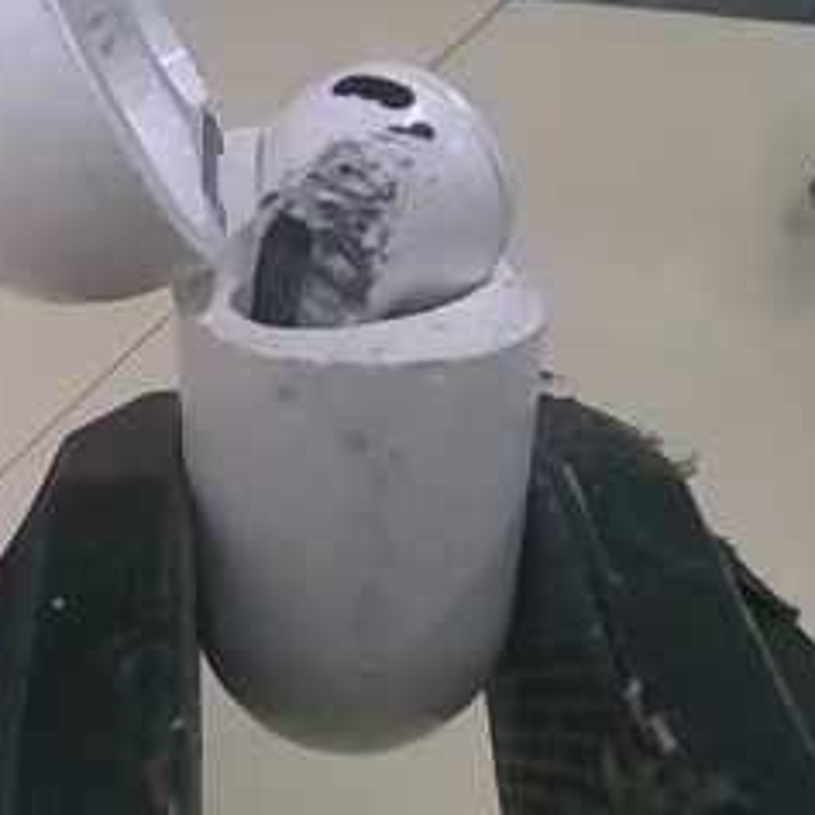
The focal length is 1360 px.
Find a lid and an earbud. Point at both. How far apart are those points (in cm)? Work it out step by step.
Lid: pixel (53, 132), depth ≈ 6.6 cm
Earbud: pixel (386, 190), depth ≈ 7.0 cm
Difference across the image ≈ 1.7 cm
Depth difference = 7.0 − 6.6 = 0.4 cm
Straight-line distance = √(difference across the image² + depth difference²) = √(1.7² + 0.4²) = 1.7 cm
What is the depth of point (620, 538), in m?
0.071
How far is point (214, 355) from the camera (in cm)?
7.0
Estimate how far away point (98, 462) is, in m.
0.079
